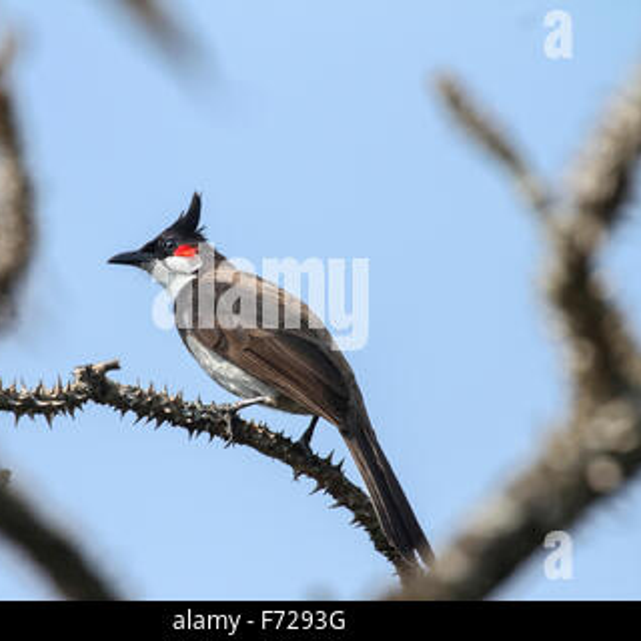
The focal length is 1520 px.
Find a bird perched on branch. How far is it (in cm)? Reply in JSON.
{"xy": [273, 359], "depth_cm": 72.6}
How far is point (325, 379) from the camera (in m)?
0.71
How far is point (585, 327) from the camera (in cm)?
34.2
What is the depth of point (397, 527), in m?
0.58
